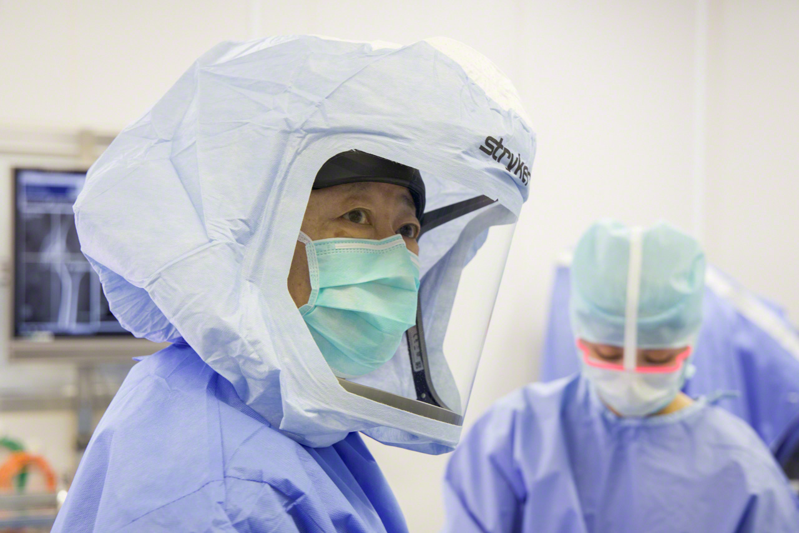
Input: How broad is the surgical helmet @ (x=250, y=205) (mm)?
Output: 376 mm.
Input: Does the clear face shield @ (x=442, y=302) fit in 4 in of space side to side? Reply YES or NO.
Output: NO.
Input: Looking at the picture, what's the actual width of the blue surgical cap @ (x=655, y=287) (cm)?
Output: 20.3 cm.
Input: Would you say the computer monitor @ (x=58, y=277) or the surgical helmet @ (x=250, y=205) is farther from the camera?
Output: The computer monitor.
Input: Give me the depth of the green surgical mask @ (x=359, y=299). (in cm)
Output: 90.3 cm.
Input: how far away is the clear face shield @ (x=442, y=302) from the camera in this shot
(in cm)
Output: 105.6 cm.
